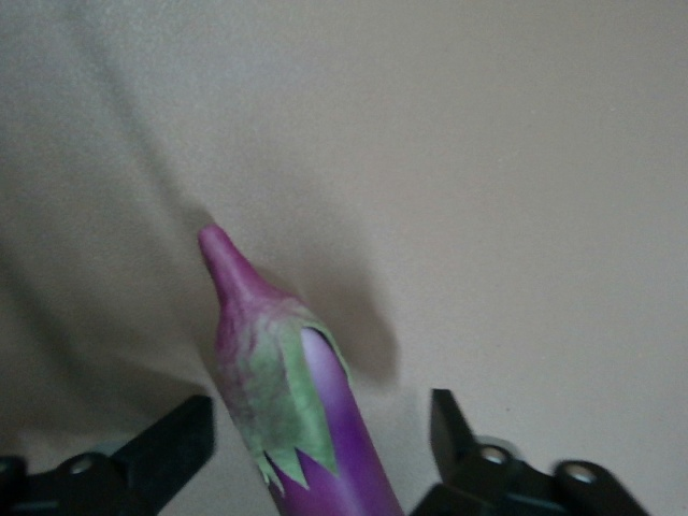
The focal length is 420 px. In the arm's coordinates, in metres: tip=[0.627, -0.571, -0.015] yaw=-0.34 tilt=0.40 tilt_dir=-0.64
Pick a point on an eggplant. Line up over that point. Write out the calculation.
Eggplant: pixel (323, 430)
Spot straight below the gripper: (321, 420)
Error right in the picture ~ -0.012 m
Error up in the picture ~ 0.023 m (measured in the arm's xy plane; from this camera angle, the point appears below the landing spot)
Picture right, in the arm's axes = (cos(yaw), sin(yaw)) = (cos(-0.34), sin(-0.34)) = (0.943, -0.333)
Picture up, in the arm's axes = (-sin(yaw), cos(yaw)) = (0.333, 0.943)
Move = error right * picture right + error up * picture up = -0.012 * (0.943, -0.333) + 0.023 * (0.333, 0.943) = (-0.004, 0.026) m
New position = tip + move = (0.627, -0.571) + (-0.004, 0.026) = (0.623, -0.545) m
Distance to move = sqrt((-0.004)**2 + 0.026**2) = 0.026 m
Lined up before moving (within 0.02 m)? 0.026 >= 0.02, so no
